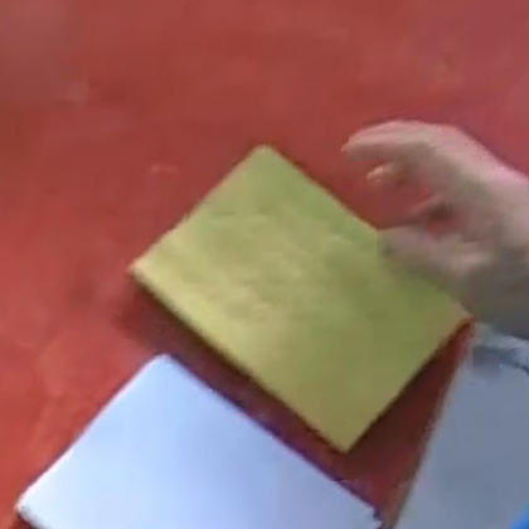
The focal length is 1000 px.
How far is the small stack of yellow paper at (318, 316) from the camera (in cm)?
56.9
